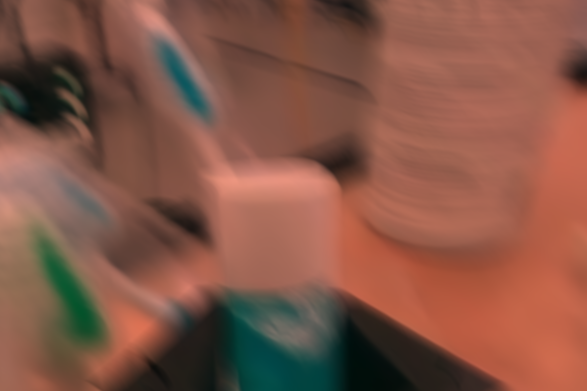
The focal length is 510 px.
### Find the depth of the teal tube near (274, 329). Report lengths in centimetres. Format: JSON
{"value_cm": 9}

